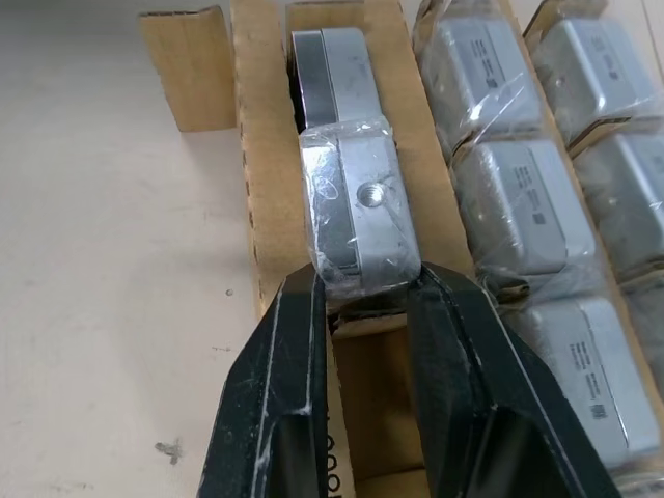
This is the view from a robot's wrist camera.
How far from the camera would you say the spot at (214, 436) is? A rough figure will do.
56 mm

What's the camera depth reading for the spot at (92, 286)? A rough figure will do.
142 mm

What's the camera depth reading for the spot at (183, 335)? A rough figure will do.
139 mm

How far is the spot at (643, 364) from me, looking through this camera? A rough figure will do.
109 mm

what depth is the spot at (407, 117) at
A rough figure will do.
129 mm

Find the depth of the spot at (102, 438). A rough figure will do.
125 mm

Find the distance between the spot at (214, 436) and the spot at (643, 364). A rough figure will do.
114 mm

